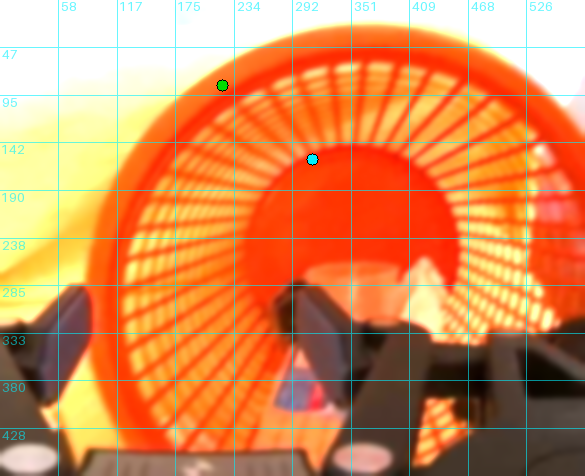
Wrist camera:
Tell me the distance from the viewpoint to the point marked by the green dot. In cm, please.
17.7 cm
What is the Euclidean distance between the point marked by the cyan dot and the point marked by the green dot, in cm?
17.8 cm
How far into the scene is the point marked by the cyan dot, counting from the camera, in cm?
35.2 cm
